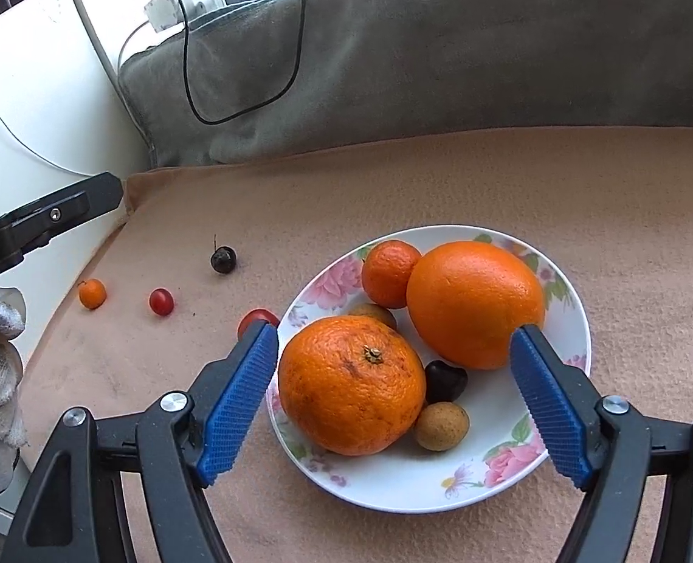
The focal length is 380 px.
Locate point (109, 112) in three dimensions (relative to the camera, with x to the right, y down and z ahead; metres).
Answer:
(-0.372, -0.236, 0.446)

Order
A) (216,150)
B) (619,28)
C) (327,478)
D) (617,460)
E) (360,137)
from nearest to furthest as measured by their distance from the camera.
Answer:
(617,460) → (327,478) → (619,28) → (360,137) → (216,150)

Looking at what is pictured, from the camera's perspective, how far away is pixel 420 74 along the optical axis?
28.2 centimetres

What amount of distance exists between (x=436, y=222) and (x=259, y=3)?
0.28 m

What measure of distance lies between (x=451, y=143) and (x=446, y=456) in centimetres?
27.6

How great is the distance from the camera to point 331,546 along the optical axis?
0.16 m

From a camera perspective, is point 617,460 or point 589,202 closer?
point 617,460

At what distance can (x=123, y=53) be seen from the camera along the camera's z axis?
1.367ft

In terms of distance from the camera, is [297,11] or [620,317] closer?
[620,317]

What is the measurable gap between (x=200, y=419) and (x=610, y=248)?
0.26 m

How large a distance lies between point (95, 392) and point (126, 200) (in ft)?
1.06

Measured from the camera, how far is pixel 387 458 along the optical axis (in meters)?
0.17

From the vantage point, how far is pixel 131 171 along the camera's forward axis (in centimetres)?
50.6

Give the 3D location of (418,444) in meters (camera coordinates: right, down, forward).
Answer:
(0.035, 0.085, 0.180)

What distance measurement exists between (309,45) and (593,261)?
0.30m

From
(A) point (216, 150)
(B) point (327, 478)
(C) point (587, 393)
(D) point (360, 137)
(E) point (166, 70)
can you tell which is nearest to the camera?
(C) point (587, 393)

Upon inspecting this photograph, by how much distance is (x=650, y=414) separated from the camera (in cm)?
13.9

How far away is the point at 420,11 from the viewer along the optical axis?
9.41 inches

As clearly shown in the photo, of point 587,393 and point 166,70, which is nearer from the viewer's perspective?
point 587,393

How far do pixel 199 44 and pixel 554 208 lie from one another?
38.6 cm

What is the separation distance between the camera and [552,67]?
24.2cm

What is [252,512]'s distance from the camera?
0.613 feet

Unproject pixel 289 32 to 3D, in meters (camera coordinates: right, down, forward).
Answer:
(-0.061, -0.232, 0.297)
